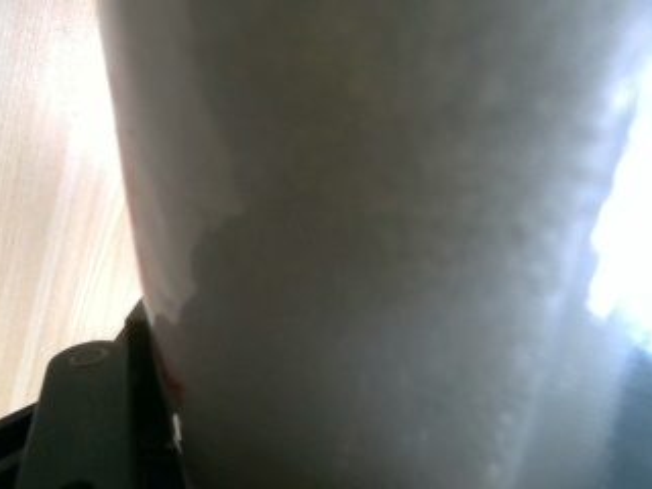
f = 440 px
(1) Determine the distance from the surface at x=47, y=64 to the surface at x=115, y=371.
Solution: It comes to 167 mm.
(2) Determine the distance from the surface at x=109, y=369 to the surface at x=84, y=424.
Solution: It comes to 13 mm.
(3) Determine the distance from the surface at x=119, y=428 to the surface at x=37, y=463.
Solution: It comes to 10 mm.
